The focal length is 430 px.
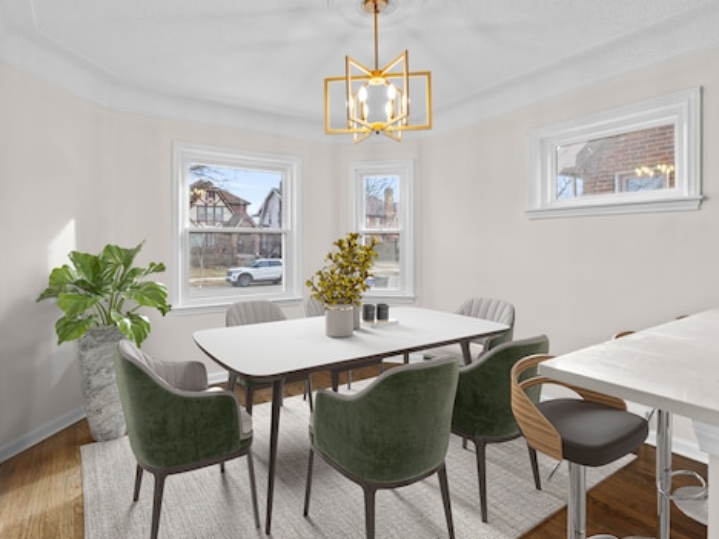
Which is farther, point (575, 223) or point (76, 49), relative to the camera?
point (575, 223)

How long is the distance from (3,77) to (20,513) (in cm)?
254

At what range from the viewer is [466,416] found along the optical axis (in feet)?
7.10

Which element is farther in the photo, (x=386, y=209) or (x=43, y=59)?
(x=386, y=209)

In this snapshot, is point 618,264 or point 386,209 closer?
point 618,264

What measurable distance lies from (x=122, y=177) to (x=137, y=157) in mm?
223

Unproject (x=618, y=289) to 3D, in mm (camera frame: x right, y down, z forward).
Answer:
(1805, 132, 3251)

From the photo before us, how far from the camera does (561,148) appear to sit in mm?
3641

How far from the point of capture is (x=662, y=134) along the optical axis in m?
3.10

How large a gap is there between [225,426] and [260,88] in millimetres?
2800

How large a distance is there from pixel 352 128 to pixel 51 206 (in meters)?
2.20

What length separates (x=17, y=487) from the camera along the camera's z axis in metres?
2.27

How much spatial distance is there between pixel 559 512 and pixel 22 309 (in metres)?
3.35

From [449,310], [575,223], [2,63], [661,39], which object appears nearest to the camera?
[2,63]

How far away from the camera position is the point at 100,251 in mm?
3316

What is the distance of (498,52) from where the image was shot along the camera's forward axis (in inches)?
122

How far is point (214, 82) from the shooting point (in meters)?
3.36

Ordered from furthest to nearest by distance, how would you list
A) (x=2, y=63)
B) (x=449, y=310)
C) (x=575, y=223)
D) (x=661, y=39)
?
1. (x=449, y=310)
2. (x=575, y=223)
3. (x=661, y=39)
4. (x=2, y=63)

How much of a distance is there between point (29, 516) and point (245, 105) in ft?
11.2

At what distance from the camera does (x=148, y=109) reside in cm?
353

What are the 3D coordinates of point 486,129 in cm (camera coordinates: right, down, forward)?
(115, -129, 404)

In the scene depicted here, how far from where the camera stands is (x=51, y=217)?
281 cm

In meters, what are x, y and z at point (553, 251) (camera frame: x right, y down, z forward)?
(1.53, -0.16, 3.60)
